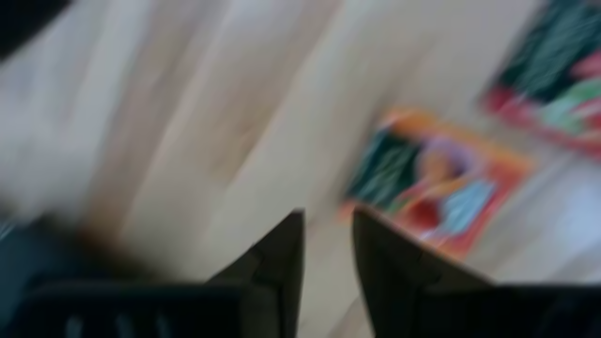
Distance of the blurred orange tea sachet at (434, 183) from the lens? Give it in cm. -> around 16.1 cm
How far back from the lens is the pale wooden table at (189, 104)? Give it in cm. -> around 15.5 cm
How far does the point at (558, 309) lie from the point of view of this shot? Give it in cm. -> around 3.6 cm
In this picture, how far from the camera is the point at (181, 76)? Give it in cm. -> around 15.0 cm
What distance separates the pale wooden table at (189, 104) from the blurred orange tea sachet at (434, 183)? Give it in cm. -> around 13.4 cm
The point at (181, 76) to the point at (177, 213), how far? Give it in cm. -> around 8.0 cm
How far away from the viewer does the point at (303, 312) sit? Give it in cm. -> around 20.2 cm
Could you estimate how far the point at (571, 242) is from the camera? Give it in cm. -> around 16.8 cm
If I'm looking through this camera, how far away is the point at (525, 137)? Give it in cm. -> around 14.7 cm
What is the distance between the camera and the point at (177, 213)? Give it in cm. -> around 18.1 cm
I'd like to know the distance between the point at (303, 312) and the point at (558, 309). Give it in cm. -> around 18.6 cm
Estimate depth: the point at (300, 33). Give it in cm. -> around 13.8 cm
